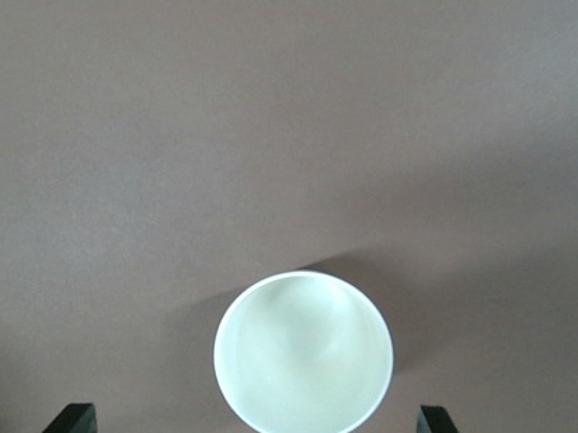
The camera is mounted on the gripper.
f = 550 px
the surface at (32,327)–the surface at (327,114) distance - 21.3 centimetres.
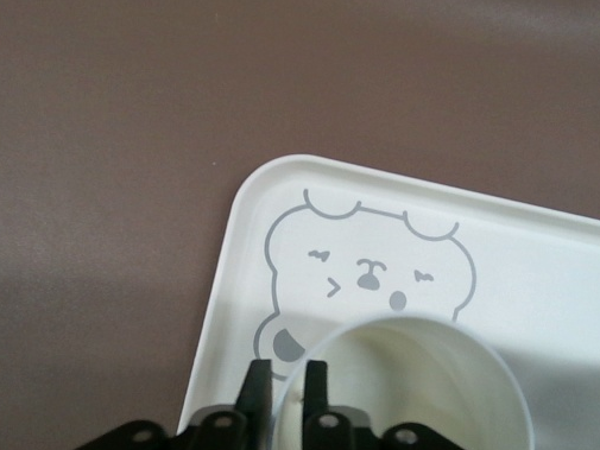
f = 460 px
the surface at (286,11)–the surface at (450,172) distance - 12.3 centimetres.
